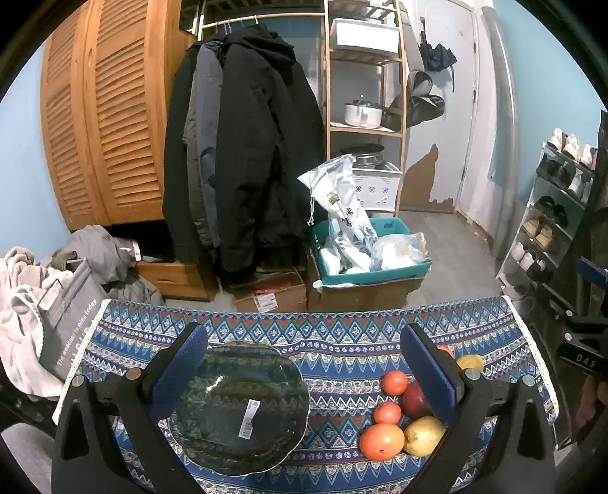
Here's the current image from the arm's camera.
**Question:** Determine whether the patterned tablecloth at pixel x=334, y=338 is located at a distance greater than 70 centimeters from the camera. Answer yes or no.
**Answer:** no

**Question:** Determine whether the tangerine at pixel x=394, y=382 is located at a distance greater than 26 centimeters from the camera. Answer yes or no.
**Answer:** yes

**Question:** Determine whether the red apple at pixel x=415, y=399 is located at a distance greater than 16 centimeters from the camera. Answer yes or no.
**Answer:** yes

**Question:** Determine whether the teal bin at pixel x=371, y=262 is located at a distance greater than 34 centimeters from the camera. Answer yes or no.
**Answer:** yes

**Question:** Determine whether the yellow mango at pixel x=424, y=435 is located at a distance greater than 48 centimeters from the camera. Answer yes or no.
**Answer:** no

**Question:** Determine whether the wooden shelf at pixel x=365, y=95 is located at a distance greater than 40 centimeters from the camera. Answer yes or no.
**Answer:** yes

